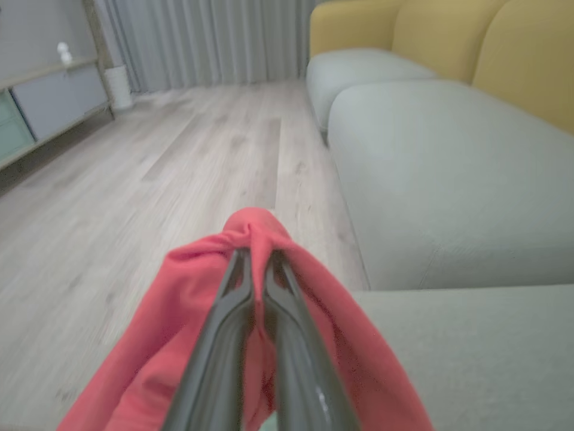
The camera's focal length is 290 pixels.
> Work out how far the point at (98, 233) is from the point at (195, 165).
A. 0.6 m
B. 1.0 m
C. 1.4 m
A. 0.6 m
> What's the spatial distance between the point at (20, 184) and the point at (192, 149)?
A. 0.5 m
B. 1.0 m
B. 1.0 m
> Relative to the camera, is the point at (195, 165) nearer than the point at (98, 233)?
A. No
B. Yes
A. No
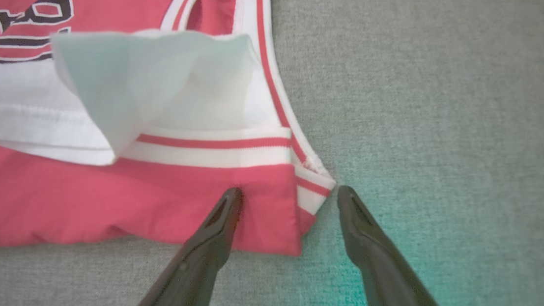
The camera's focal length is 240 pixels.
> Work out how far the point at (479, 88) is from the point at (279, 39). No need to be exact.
0.1 m
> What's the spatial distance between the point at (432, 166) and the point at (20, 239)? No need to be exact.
0.2 m
